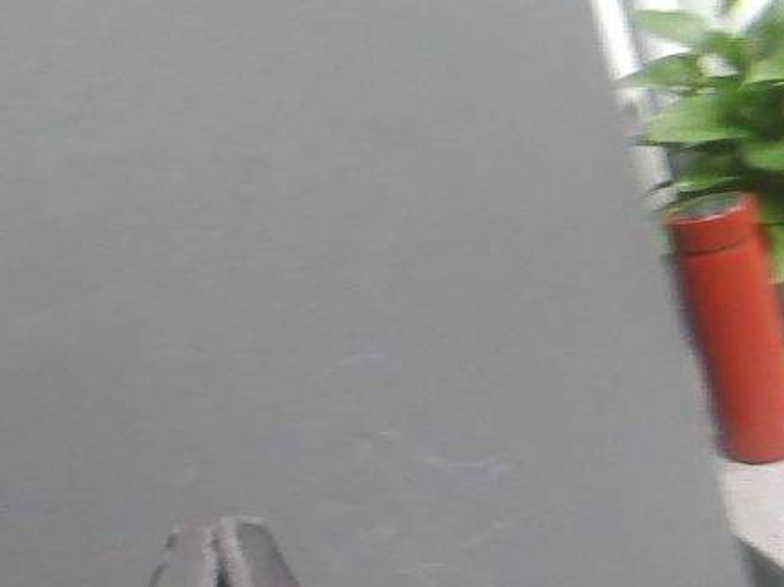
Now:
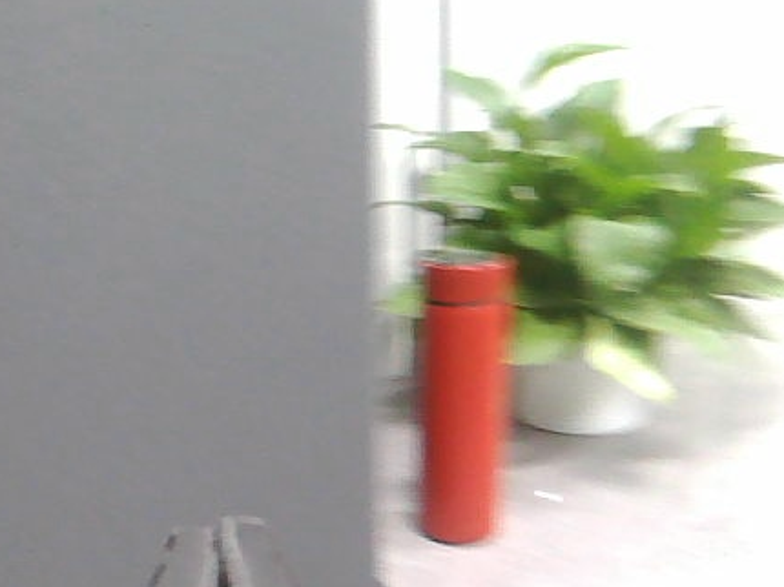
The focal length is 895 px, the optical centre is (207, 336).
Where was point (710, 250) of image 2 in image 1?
out of view
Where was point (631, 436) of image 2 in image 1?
out of view
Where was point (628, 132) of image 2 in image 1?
out of view
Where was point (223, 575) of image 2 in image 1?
on the gripper
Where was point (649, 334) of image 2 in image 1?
out of view
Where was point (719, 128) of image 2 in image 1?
out of view
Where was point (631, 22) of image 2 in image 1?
out of view
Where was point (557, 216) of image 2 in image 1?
out of view
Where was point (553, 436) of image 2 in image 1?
out of view
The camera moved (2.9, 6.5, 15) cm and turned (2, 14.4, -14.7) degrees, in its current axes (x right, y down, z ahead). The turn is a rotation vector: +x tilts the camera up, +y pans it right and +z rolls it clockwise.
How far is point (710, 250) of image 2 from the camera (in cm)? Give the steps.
Same point in image 1: out of view, so can't triangulate
Estimated depth ≈ 86.2 cm
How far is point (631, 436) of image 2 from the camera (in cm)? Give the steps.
Same point in image 1: out of view, so can't triangulate
Estimated depth ≈ 94.9 cm
